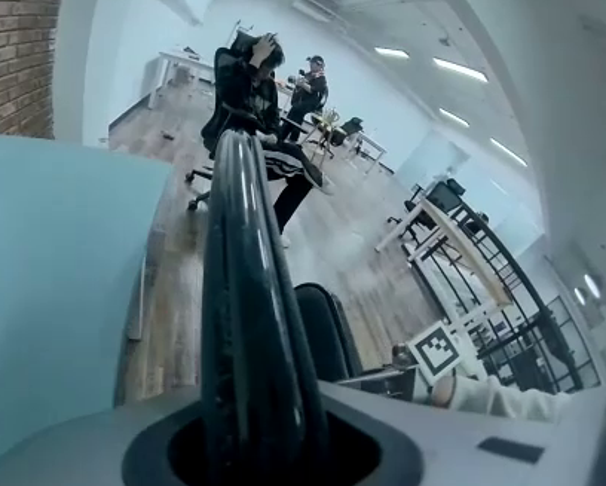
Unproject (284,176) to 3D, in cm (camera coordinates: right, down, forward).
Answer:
(-10.4, -40.1, 132.5)

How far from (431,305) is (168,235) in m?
2.794

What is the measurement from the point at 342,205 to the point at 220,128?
7.013ft

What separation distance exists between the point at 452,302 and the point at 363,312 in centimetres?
177.7

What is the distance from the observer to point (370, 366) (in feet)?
4.443

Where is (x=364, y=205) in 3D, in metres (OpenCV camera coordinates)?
(0.999, -0.605, 3.656)

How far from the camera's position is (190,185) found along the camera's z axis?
1.671 m

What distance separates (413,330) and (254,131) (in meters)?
2.098

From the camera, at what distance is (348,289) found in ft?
5.988

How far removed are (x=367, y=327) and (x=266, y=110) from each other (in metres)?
1.691

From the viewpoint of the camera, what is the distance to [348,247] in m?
2.339

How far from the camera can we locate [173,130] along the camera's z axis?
225.8 cm

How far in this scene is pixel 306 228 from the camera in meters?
2.159

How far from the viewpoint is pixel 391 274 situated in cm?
244.8

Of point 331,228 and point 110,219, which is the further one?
point 331,228

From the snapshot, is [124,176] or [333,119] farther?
[333,119]

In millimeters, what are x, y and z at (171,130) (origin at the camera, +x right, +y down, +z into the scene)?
(-1486, -1379, 2251)

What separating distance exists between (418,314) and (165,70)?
16.669ft

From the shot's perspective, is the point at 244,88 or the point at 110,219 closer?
the point at 110,219

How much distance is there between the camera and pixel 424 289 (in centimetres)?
268.4

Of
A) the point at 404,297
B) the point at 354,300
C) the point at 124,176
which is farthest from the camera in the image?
the point at 404,297

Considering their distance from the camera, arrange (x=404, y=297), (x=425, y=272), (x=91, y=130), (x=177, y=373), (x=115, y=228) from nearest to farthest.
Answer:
(x=115, y=228) → (x=177, y=373) → (x=91, y=130) → (x=404, y=297) → (x=425, y=272)

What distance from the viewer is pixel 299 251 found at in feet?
5.957
